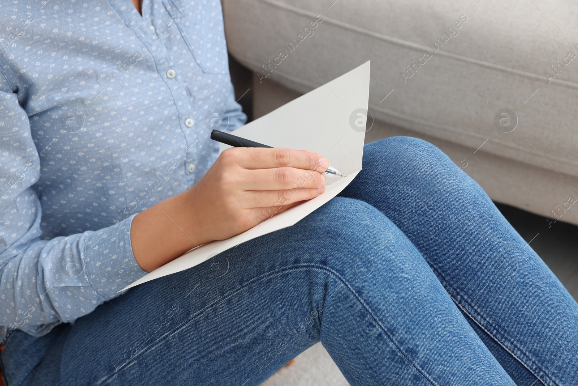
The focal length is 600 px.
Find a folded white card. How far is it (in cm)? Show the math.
Pixel: (301, 130)
Edge pixels: (123, 290), (369, 60)
Apparent size = √((369 − 123)² + (290 − 60)²) = 337 px
True size ≈ 32.4 cm
Distance = focal length × true size ÷ apparent size = 600 × 32.4 ÷ 337 = 57.7 cm
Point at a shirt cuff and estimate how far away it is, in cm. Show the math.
Pixel: (111, 260)
Edge pixels: (108, 299), (115, 224)
Apparent size = √((115 − 108)² + (299 − 224)²) = 75 px
True size ≈ 6.8 cm
Distance = focal length × true size ÷ apparent size = 600 × 6.8 ÷ 75 = 54.4 cm
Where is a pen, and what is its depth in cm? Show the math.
Pixel: (254, 144)
Edge pixels: (211, 132), (345, 175)
Apparent size = √((345 − 211)² + (175 − 132)²) = 141 px
True size ≈ 13.7 cm
Distance = focal length × true size ÷ apparent size = 600 × 13.7 ÷ 141 = 58.3 cm
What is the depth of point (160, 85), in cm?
64.2
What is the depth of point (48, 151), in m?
0.586
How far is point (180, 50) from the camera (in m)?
0.681
